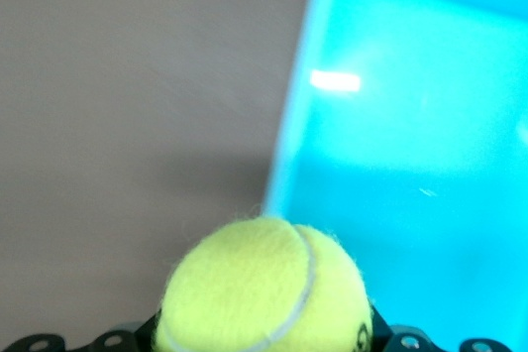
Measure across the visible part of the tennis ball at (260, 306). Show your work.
Physical span ≈ 6.5 cm
Opposite edges: (161, 306), (369, 306)
Span in the image = 369 − 161 = 208 px
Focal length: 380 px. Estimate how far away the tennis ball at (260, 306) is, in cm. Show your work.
Depth = focal length × physical span / span in the image = 380 × 6.5 / 208 = 11.9 cm
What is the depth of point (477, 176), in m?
0.306
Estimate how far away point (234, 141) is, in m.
0.296
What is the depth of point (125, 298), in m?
0.304
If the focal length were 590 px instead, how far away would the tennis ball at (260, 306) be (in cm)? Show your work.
Depth = focal length × physical span / span in the image = 590 × 6.5 / 208 = 18.4 cm
